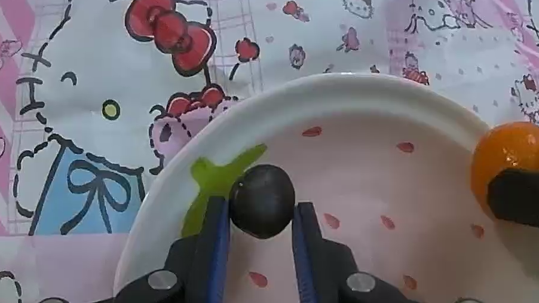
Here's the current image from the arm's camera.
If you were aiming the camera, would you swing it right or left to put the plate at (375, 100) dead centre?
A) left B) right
B)
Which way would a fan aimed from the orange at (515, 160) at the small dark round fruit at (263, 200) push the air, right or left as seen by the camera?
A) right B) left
B)
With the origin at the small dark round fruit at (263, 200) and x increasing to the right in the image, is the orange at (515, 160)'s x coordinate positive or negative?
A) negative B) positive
B)
